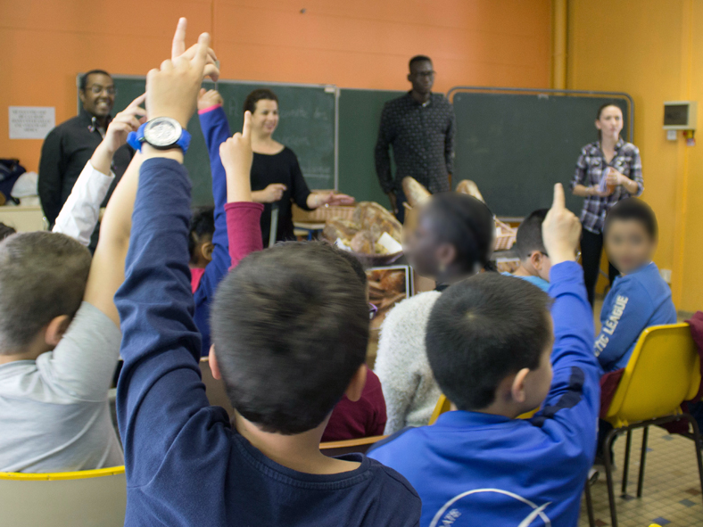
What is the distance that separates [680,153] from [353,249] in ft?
14.9

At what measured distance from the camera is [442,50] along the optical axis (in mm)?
6140

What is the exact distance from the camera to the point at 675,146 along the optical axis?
5678mm

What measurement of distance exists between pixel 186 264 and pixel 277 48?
5101mm

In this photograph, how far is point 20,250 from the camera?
116 centimetres

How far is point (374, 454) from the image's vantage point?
1.11m

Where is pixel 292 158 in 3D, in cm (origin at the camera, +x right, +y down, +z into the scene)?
(-32, -57, 362)

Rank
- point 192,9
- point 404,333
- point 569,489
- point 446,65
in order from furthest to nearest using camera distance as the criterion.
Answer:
point 446,65, point 192,9, point 404,333, point 569,489

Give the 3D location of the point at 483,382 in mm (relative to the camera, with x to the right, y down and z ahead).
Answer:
(210, 189, 1050)

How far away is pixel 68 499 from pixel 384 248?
1.41 m

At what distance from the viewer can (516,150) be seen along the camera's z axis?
5.97 meters

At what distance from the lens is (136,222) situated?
748mm

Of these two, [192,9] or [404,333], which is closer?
[404,333]

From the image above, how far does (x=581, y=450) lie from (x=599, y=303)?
529cm

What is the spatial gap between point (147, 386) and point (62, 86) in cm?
483

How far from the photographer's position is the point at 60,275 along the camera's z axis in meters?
1.15

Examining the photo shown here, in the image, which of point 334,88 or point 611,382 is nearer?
point 611,382

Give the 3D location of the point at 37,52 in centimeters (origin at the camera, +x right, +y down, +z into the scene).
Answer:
(-221, -149, 482)

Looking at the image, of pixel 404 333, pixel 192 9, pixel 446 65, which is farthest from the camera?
pixel 446 65

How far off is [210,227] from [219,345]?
1.96 metres

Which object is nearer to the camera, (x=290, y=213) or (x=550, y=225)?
(x=550, y=225)

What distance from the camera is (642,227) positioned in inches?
62.2

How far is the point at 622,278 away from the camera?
224cm
